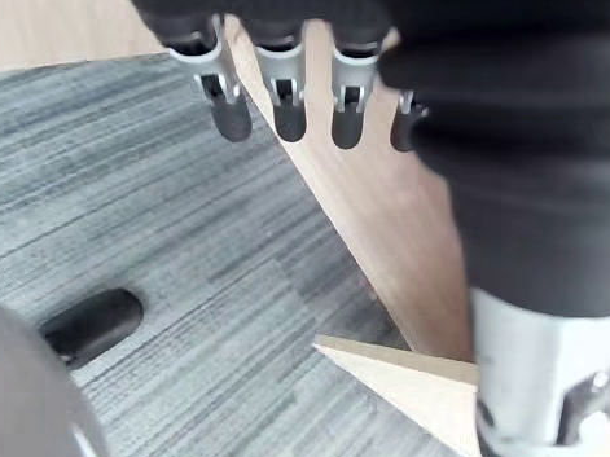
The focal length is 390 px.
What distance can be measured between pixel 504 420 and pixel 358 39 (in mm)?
95

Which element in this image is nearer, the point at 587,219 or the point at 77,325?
the point at 587,219

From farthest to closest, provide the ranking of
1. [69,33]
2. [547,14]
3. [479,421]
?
[69,33]
[479,421]
[547,14]

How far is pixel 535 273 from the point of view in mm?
47

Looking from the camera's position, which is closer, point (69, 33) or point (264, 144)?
point (69, 33)

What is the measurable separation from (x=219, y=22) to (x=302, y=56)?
3.6cm

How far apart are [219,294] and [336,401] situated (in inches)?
9.85

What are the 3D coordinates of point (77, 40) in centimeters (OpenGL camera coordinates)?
(-25.4, 21.2, -46.2)

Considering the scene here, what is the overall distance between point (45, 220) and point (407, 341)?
1.834 feet

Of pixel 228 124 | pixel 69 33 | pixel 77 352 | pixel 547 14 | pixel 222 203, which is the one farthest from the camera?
pixel 222 203

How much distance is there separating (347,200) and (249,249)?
0.17 metres

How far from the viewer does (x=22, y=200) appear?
510 millimetres

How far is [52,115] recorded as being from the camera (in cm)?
53.3

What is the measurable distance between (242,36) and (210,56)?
1.693 ft

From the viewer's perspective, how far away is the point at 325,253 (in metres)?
0.65

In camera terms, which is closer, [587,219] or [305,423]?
[587,219]

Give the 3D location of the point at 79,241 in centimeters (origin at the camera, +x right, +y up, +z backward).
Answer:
(-28.1, -1.5, -52.5)

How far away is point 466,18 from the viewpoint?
4.2 cm

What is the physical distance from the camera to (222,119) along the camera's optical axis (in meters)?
0.16

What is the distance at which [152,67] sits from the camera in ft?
1.93

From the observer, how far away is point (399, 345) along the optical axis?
2.228 feet

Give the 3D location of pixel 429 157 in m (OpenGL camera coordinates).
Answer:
(0.018, 0.010, -0.054)

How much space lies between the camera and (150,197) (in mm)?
563
